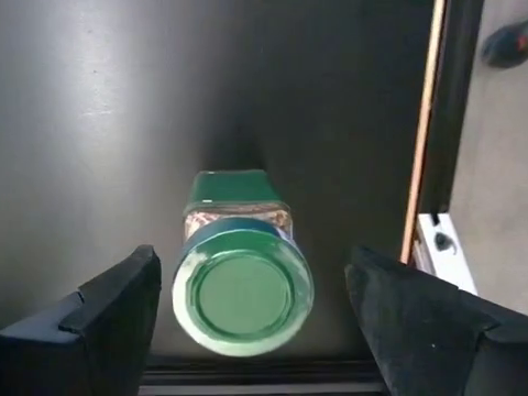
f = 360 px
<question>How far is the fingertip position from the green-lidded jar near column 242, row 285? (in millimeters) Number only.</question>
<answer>8</answer>
